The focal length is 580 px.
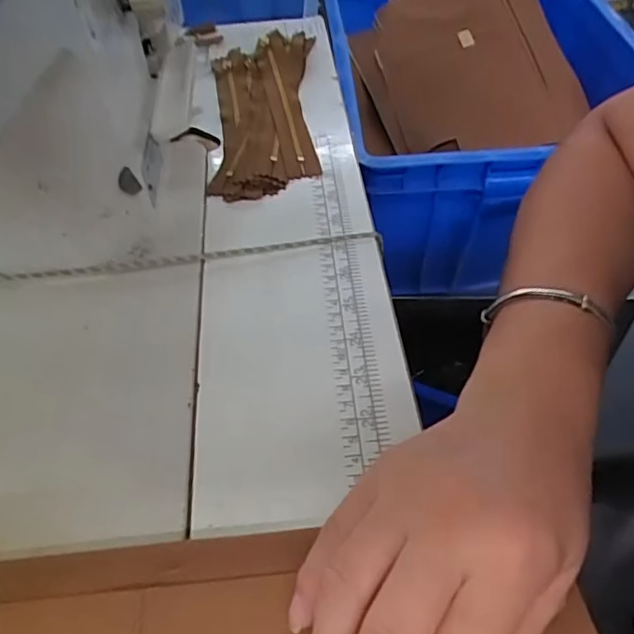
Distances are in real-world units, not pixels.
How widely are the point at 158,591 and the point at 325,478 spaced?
8.4cm

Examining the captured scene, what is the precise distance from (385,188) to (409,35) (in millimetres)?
280

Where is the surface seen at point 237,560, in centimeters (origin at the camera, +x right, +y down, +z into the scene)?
(-3.3, 10.2, 24.4)

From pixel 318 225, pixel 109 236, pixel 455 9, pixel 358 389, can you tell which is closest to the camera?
pixel 358 389

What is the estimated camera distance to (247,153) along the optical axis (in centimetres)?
42.6

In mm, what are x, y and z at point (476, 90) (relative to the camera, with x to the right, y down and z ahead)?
(214, -302, 779)

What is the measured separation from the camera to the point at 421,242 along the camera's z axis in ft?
2.090

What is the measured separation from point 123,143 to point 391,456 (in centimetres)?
23.5

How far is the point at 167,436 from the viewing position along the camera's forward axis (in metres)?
0.288

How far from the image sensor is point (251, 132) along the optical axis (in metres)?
0.448

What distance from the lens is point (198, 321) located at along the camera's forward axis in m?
0.334

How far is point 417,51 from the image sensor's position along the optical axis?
72.7 centimetres

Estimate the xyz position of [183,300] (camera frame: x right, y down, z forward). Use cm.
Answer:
(-8.0, -1.0, 34.7)

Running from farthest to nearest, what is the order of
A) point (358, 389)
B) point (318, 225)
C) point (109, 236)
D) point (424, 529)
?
1. point (318, 225)
2. point (109, 236)
3. point (358, 389)
4. point (424, 529)

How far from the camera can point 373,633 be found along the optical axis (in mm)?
182

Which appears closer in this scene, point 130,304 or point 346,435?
point 346,435

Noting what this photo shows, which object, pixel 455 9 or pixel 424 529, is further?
pixel 455 9

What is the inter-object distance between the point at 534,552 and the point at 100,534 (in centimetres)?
18.0

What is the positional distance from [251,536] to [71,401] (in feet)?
0.409

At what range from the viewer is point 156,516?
0.261 m

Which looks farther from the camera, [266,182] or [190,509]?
[266,182]

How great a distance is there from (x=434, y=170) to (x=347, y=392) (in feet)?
1.041

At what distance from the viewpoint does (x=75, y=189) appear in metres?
0.315
